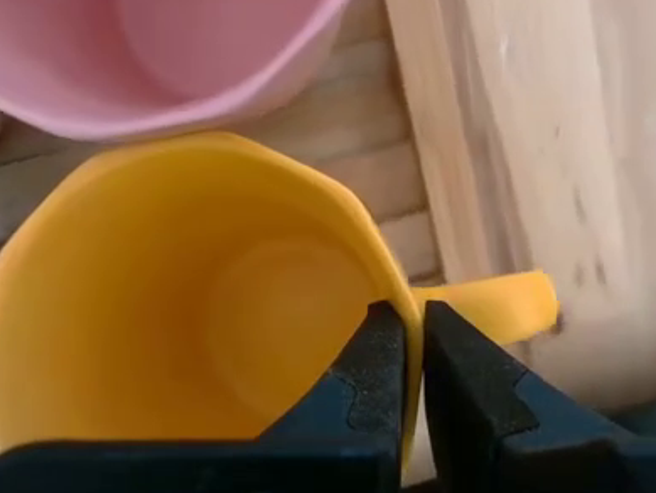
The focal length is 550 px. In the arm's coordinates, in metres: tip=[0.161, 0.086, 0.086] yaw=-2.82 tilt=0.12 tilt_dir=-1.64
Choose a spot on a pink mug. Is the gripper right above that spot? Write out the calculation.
Pink mug: pixel (117, 16)
Spot straight below the gripper: (380, 211)
Gap right in the image ≈ -0.087 m
Gap up in the image ≈ 0.068 m
Image right, in the arm's axes = (cos(yaw), sin(yaw)) = (cos(-2.82), sin(-2.82)) = (-0.949, -0.316)
Image up, in the arm's axes = (-sin(yaw), cos(yaw)) = (0.316, -0.949)
Move = gap right × image right + gap up × image up = -0.087 × (-0.949, -0.316) + 0.068 × (0.316, -0.949) = (0.104, -0.037) m
Goal = tip + move = (0.161, 0.086) + (0.104, -0.037) = (0.265, 0.049) m
Distance to move = √(0.104² + (-0.037)²) = 0.110 m
Lined up (within 0.02 m)? 0.110 ≥ 0.02, so no
